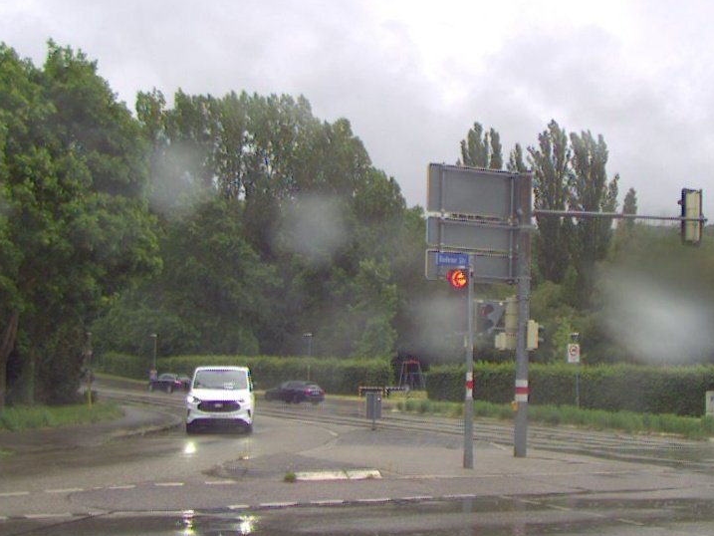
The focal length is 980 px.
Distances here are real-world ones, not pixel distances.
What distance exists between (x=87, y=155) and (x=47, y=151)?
6.18ft

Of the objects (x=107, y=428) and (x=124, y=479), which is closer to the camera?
(x=124, y=479)

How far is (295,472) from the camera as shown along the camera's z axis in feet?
47.7

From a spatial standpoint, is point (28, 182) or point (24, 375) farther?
point (24, 375)

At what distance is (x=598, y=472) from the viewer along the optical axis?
16282 millimetres

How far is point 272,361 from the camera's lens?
79.1 meters

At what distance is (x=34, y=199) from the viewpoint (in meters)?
31.4

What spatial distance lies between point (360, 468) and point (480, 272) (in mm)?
7436

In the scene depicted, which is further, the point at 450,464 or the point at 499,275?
the point at 499,275

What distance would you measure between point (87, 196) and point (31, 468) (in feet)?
51.7

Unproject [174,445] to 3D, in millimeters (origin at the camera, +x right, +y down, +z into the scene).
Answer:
(-3731, 3503, 19744)

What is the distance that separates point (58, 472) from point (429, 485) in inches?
217

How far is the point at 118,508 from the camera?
10.8 m

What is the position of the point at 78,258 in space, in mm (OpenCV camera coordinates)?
(-8259, -250, 29062)

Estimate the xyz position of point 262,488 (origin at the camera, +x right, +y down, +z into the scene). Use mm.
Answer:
(-1282, 2863, 13021)

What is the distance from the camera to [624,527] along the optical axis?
999cm

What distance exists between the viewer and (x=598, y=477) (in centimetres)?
1555

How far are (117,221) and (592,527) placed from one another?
873 inches

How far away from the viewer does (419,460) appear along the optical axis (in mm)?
17086

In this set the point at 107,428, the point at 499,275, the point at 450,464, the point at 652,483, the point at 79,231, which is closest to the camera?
the point at 652,483

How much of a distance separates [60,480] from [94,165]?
1879 cm

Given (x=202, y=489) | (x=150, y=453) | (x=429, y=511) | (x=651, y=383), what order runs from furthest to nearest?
(x=651, y=383) > (x=150, y=453) > (x=202, y=489) > (x=429, y=511)

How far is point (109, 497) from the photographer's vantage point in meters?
11.7
